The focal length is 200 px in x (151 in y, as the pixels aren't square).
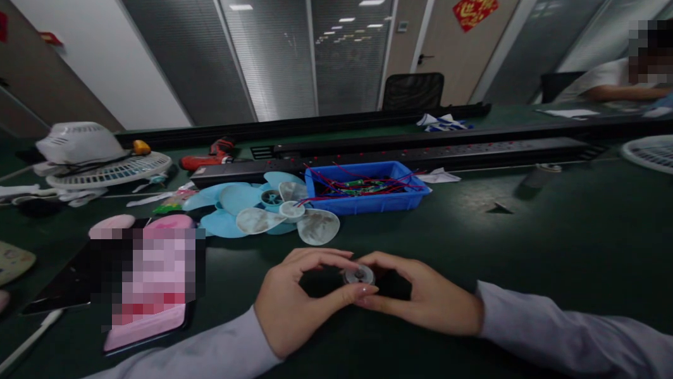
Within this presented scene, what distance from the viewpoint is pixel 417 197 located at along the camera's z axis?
0.354 metres

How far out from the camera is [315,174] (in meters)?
0.401

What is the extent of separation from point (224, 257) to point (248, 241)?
1.62 inches

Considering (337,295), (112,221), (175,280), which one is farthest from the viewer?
(112,221)

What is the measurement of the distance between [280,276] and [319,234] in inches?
5.35

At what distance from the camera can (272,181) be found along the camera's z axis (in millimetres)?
376

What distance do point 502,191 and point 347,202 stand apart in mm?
332

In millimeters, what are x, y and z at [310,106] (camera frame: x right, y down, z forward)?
(-351, -1491, 2568)

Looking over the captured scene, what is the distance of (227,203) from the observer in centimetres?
31.8

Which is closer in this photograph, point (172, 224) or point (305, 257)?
point (305, 257)

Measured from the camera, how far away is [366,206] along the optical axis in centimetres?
34.7

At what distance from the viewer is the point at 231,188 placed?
347 mm

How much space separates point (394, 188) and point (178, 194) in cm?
45.0

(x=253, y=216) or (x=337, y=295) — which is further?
(x=253, y=216)

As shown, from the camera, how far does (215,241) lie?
1.006ft

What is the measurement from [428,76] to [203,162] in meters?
1.885

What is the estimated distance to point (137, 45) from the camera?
172.8cm

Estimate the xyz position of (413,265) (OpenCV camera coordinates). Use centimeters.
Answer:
(7.9, 10.5, 22.3)

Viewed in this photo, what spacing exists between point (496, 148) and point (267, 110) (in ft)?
9.124

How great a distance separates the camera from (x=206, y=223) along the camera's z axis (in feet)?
0.995

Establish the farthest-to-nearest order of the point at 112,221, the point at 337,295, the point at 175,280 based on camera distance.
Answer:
the point at 112,221, the point at 175,280, the point at 337,295

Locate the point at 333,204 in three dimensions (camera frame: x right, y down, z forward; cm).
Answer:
(-0.7, 3.3, 33.0)

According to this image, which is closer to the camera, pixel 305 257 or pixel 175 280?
pixel 305 257
